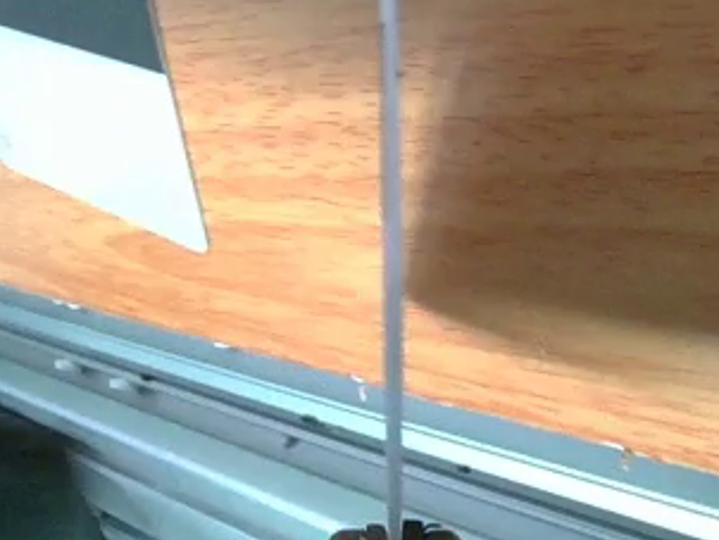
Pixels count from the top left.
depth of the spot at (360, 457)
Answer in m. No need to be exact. 0.20
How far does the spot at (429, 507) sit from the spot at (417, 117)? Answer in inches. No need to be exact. 4
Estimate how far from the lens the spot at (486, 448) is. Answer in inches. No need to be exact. 7
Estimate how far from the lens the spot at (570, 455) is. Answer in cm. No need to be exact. 16
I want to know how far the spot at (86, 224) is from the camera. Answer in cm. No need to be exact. 19
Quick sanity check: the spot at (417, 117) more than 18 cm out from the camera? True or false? False.
